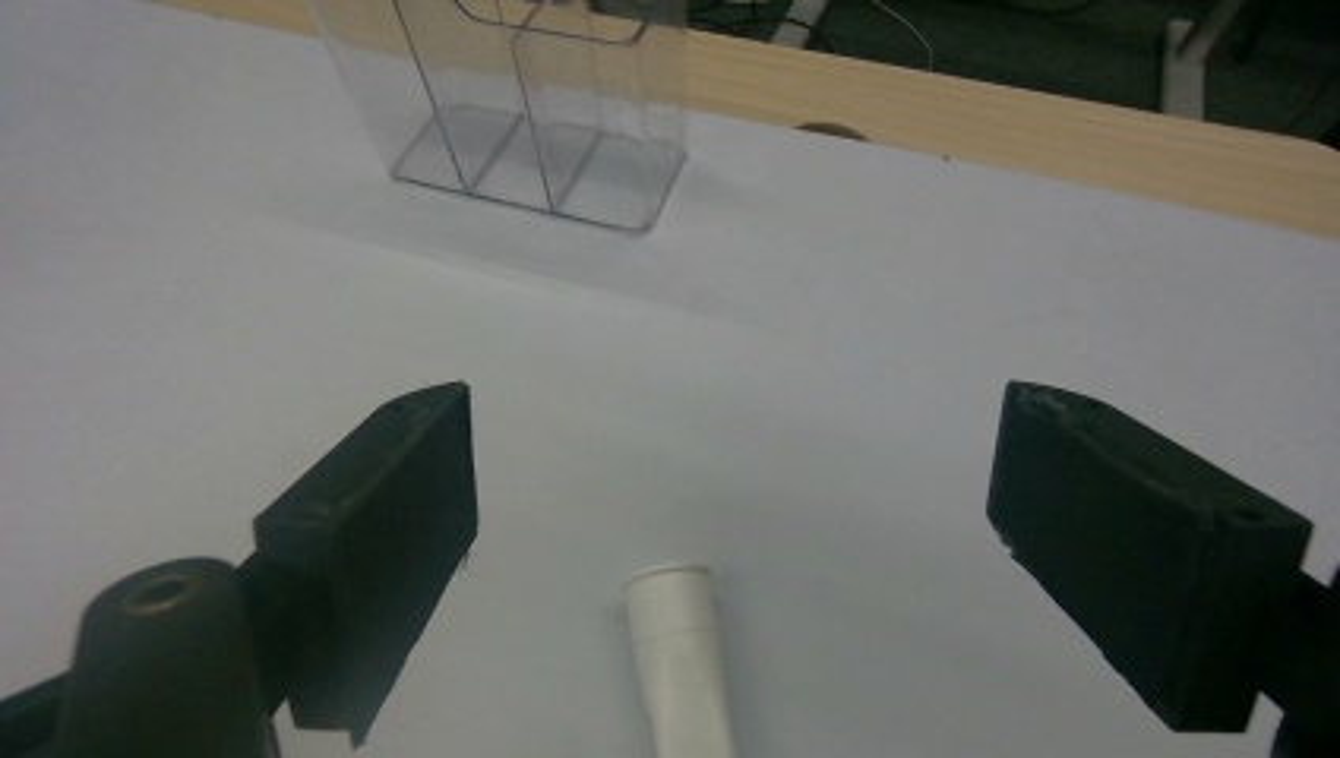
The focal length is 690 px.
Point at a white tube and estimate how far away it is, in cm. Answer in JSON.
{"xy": [668, 592], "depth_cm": 19.4}
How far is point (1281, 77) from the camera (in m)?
1.317
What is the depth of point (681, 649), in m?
0.188
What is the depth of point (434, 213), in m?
0.301
